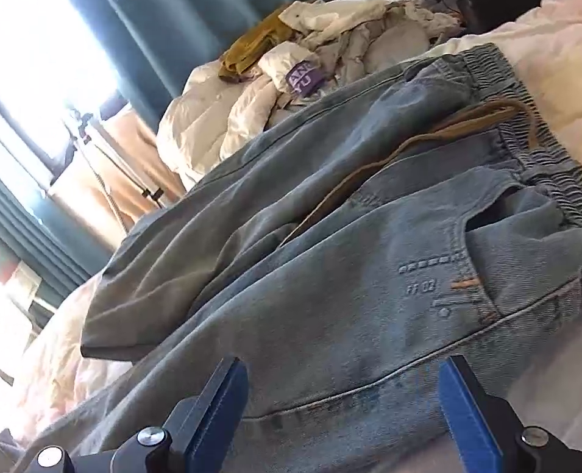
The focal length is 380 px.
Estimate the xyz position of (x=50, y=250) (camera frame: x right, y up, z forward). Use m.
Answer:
(-1.201, -0.042, 1.577)

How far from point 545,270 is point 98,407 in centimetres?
43.1

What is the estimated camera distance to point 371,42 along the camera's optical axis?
90.7 cm

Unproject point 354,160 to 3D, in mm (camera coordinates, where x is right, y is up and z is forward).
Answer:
(57, 70, 336)

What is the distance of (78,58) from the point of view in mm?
1335

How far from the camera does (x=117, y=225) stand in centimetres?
162.6

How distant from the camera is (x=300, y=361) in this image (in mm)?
235

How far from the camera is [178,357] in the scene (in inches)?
10.42

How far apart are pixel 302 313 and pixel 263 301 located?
3.1 centimetres

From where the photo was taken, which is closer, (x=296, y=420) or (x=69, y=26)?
(x=296, y=420)

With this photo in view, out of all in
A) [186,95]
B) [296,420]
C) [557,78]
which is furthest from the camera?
[186,95]

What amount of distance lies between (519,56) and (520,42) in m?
0.04

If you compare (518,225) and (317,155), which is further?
(317,155)

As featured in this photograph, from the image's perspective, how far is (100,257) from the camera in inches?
67.17

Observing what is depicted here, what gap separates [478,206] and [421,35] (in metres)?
0.88

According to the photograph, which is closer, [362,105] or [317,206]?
[317,206]

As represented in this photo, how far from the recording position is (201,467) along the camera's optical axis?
0.236 feet

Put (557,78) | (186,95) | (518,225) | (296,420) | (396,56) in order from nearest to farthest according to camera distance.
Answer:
(518,225), (296,420), (557,78), (396,56), (186,95)

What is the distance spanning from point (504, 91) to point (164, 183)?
4.417ft

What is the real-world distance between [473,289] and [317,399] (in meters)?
0.12

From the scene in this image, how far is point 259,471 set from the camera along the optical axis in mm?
220

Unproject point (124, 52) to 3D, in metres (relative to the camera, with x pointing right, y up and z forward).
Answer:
(-0.667, 0.715, 1.229)

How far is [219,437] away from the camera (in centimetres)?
8.5
